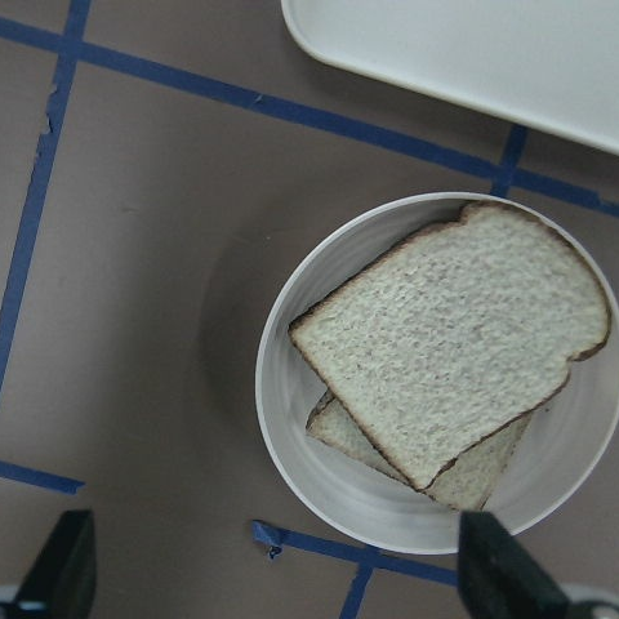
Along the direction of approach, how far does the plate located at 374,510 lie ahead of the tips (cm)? I'd say 16.6 cm.
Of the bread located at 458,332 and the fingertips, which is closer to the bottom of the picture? The fingertips are closer to the bottom edge than the bread located at 458,332.
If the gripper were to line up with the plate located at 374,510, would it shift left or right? Right, I think.
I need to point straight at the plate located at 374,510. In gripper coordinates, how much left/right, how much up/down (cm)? It's 7.1 cm right and 7.1 cm down in the gripper's frame.
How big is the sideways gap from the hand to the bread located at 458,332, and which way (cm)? 10.5 cm right, more or less.
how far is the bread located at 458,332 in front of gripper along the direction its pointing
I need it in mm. Approx. 144 mm.
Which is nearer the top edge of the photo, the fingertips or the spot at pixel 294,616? The fingertips are closer to the top edge than the spot at pixel 294,616.
